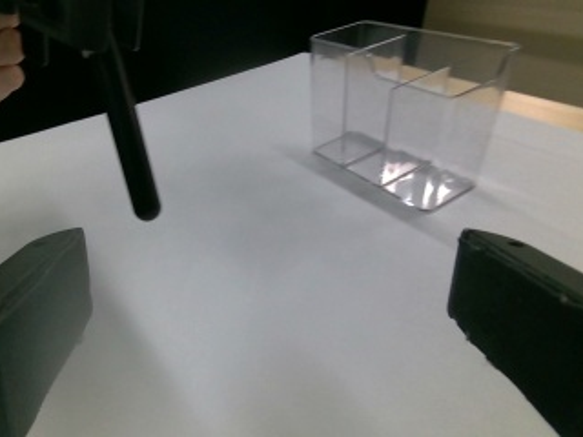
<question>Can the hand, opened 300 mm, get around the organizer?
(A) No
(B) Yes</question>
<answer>B</answer>
